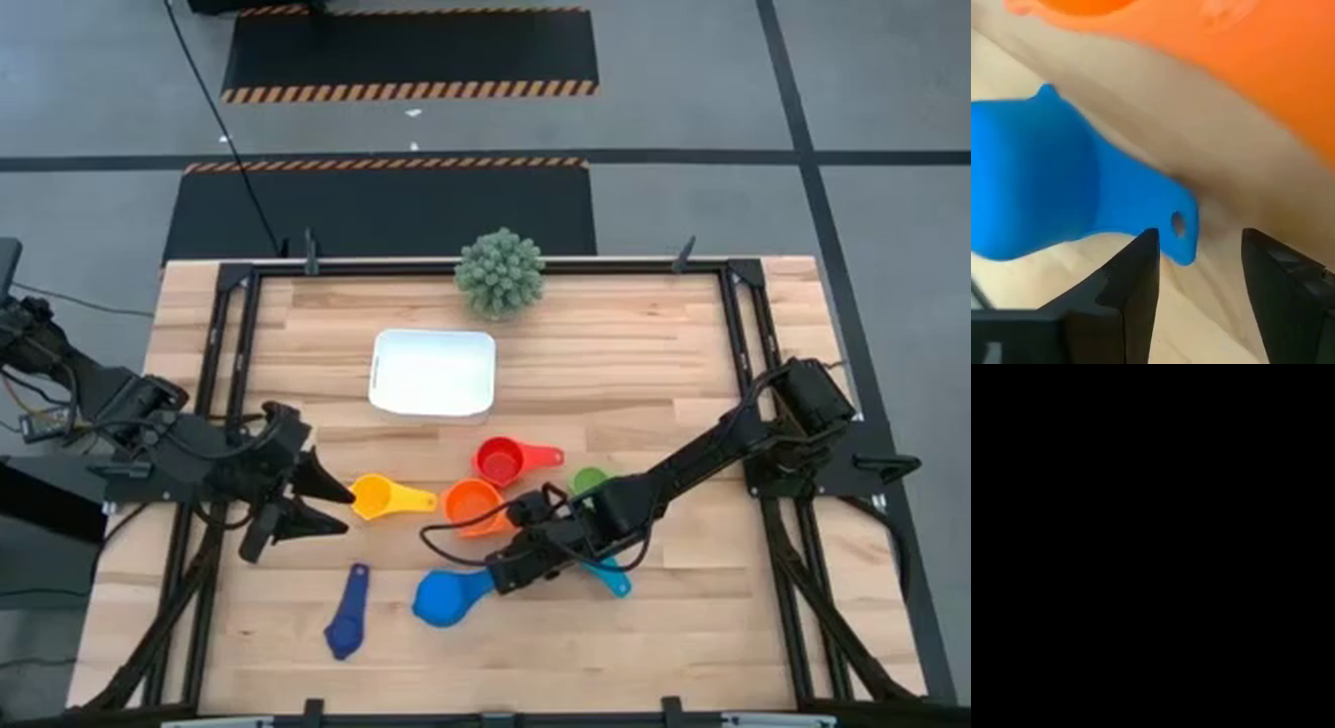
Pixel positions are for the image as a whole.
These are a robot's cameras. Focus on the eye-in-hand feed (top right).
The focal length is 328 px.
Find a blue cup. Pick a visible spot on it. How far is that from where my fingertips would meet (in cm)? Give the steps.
Where the fingertips would meet: at (1204, 241), depth ≈ 10.9 cm
Blue cup: at (1020, 192), depth ≈ 12.3 cm
Forward = object depth - fingertip depth = 12.3 - 10.9 = 1.4 cm
Right of the fingertips ≈ -6.8 cm
Down from the fingertips ≈ -1.6 cm
Total distance = √(forward² + right² + down²) = √(1.4² + (-6.8)² + (-1.6)²) = 7.1 cm
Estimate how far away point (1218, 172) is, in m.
0.117
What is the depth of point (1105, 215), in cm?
15.2
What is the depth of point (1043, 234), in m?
0.134
